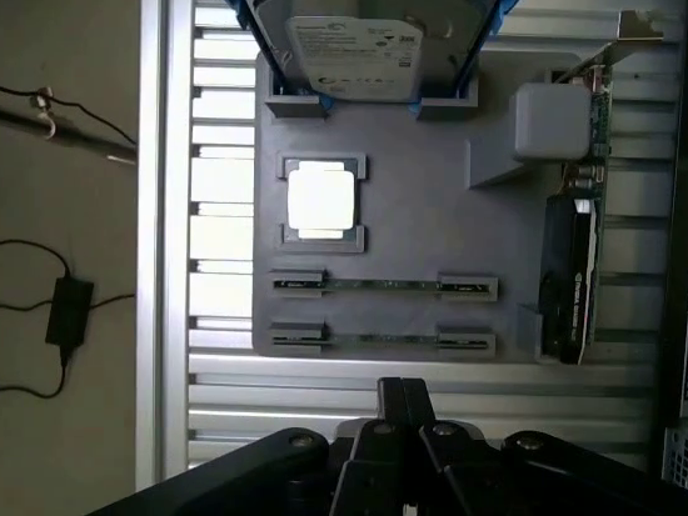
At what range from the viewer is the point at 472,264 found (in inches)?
12.77

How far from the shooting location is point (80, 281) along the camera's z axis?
1197 millimetres

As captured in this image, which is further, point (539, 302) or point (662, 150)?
point (662, 150)

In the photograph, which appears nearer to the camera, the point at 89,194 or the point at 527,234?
the point at 527,234

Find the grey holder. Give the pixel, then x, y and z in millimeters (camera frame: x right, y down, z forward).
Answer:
(402, 215), at (39, -28, 325)

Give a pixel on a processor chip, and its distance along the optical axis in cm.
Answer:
(323, 198), 31.5 cm

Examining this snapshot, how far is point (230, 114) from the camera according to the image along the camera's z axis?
338 mm

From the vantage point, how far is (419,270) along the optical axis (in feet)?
1.071

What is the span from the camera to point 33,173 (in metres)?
1.202

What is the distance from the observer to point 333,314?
1.089ft

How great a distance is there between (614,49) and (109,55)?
1.259 meters

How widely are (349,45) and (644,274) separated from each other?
0.250m

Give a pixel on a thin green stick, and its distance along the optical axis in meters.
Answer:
(384, 286), 0.326 meters

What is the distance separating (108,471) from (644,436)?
1266 millimetres

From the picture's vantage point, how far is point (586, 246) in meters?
0.249

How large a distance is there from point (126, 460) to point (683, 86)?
4.394 feet

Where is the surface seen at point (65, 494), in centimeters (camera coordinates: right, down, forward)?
(-69.1, 58.8, 124.5)

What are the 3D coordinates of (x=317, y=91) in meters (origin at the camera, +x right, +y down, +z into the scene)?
(-0.016, -0.103, 0.303)

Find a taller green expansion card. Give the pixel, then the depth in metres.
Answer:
(581, 274), 0.250 metres

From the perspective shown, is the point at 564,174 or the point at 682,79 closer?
the point at 564,174

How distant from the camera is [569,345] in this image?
10.11 inches
